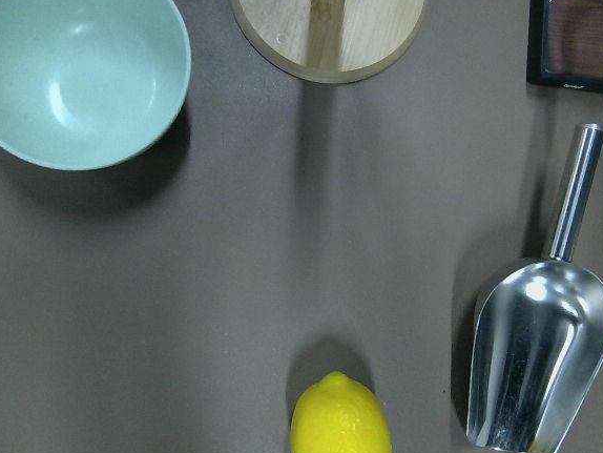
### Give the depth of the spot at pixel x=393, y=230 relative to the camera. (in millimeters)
364 millimeters

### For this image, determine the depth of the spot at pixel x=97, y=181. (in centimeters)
34.0 centimeters

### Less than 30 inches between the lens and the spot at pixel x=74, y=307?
Yep

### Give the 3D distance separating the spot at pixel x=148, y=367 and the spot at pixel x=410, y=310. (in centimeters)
19.2 centimeters

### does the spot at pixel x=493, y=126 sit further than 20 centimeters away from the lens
Yep

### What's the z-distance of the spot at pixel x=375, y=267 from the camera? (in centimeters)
36.0 centimeters

